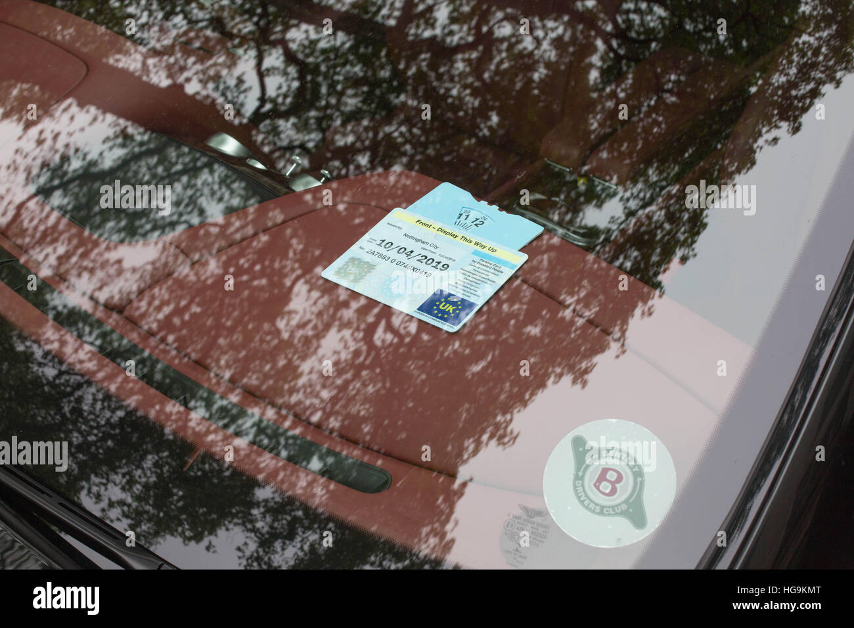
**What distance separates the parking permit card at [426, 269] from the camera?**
That's 1.031m.

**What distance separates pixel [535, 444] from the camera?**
That's 0.905m.

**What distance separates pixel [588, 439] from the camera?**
That's 0.903m.

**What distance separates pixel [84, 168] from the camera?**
That's 1.089m.

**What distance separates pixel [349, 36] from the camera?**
That's 1.154m.

